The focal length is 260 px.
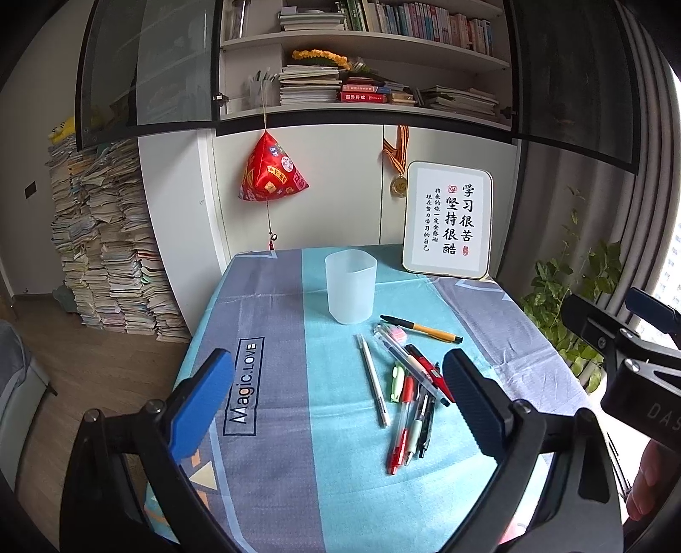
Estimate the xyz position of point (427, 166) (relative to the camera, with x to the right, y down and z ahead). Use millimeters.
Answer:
(183, -238, 504)

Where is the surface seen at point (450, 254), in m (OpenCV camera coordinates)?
(0.226, -0.050, 0.514)

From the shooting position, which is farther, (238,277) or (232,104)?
(232,104)

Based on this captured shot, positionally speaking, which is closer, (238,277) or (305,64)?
(238,277)

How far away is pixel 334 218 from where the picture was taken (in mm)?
822

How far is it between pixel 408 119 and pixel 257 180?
0.498m

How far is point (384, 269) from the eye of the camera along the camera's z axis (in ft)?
1.804

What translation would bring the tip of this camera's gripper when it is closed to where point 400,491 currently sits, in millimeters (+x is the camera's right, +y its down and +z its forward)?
(57, 172, 55)

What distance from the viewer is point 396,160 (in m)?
0.727

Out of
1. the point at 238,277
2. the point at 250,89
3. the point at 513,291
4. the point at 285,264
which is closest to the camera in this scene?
the point at 238,277

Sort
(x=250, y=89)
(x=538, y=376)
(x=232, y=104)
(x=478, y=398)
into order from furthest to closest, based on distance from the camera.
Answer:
(x=232, y=104)
(x=250, y=89)
(x=538, y=376)
(x=478, y=398)

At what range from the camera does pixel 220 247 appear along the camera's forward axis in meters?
0.814

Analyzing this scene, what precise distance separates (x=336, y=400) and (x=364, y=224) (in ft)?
2.117

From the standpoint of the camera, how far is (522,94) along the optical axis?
594 mm

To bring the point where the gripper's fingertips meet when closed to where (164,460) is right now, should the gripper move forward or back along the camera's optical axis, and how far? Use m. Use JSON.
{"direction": "back", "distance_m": 0.087}

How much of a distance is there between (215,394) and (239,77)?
0.925 m

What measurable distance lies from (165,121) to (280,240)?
20.79 inches

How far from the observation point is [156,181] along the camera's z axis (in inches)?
24.66

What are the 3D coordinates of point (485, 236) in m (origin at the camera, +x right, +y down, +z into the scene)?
(0.306, -0.089, 0.494)

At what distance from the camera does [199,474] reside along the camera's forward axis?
7.27 inches

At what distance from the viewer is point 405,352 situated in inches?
13.36

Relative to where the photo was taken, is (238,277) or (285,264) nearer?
(238,277)

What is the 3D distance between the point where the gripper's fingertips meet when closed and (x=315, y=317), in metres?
0.295

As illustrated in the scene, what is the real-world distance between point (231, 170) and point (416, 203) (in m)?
0.558

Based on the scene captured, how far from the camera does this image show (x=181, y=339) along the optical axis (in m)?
1.032

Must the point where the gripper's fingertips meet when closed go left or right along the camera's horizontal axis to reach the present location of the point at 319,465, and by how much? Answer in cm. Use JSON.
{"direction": "left", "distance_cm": 2.2}

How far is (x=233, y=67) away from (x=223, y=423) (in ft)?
3.132
